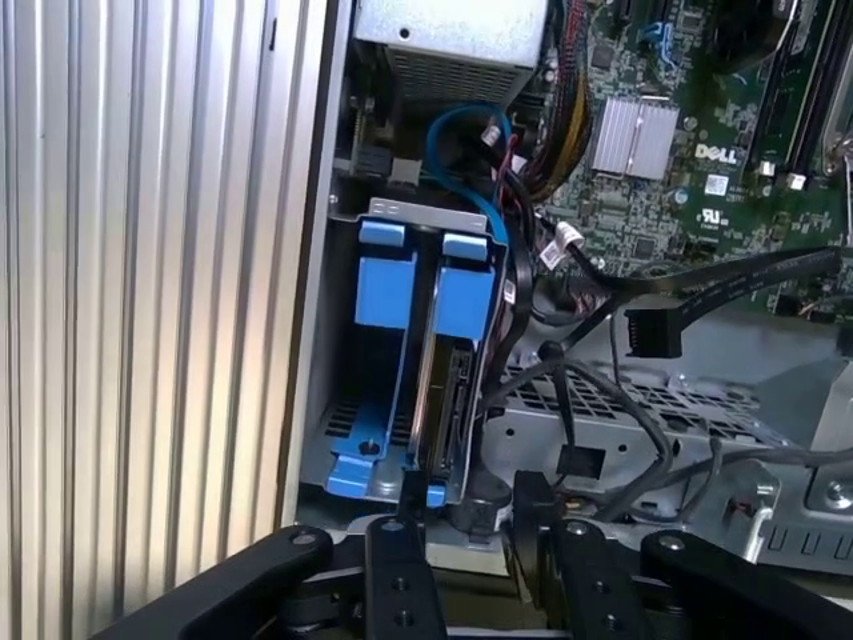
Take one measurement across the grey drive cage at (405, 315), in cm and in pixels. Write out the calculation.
Physical size ≈ 12.3 cm
Edge pixels: (376, 500), (423, 205)
Apparent size = √((423 − 376)² + (500 − 205)²) = 299 px
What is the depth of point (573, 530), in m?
0.110
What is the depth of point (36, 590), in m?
0.407
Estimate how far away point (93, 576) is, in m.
0.405
